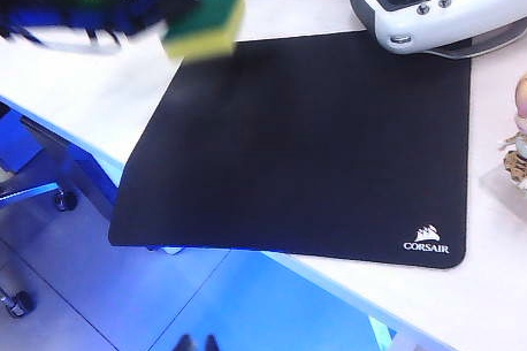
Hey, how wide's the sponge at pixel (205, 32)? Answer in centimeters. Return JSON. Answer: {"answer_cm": 8.3}
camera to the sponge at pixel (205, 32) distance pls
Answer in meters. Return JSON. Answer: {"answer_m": 0.531}
